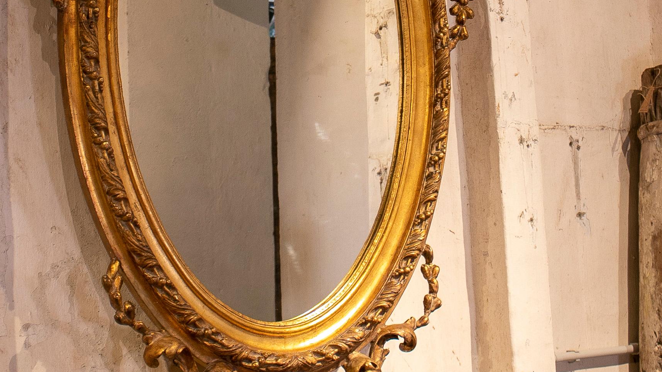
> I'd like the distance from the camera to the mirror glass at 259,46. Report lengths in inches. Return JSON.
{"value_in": 95}
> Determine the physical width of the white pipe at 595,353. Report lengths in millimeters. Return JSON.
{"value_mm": 21}
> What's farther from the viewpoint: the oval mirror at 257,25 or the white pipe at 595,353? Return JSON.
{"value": "white pipe"}
